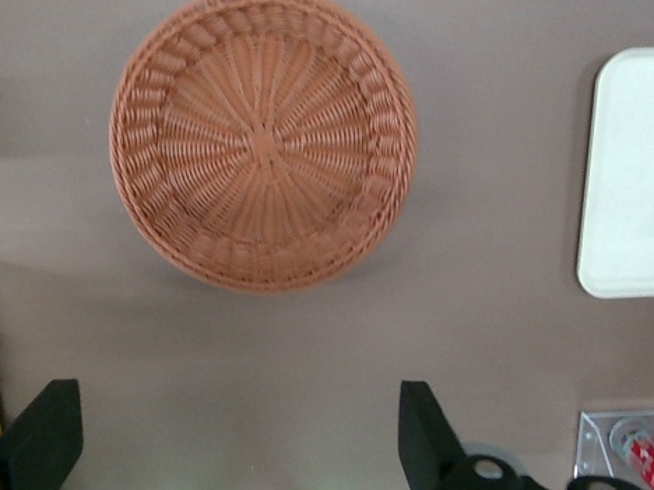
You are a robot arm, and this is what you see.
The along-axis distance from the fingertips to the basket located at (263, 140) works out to 41.0cm.
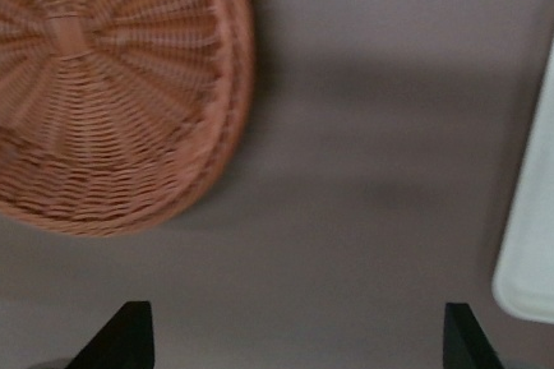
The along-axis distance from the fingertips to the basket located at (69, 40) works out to 22.6cm.
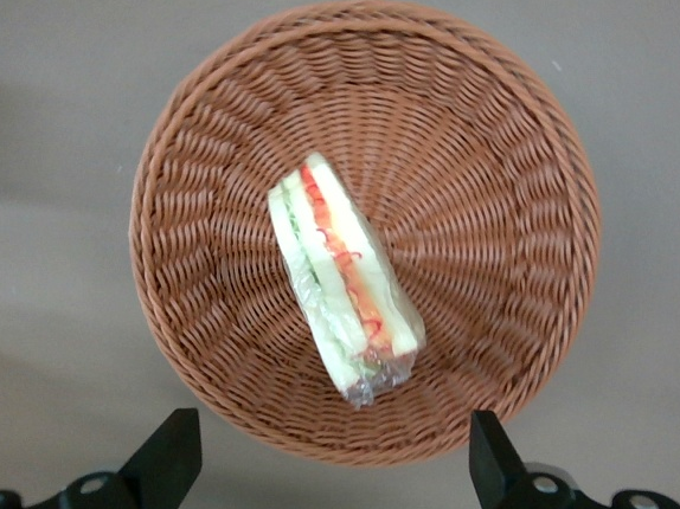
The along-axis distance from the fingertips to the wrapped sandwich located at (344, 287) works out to 8.7cm.
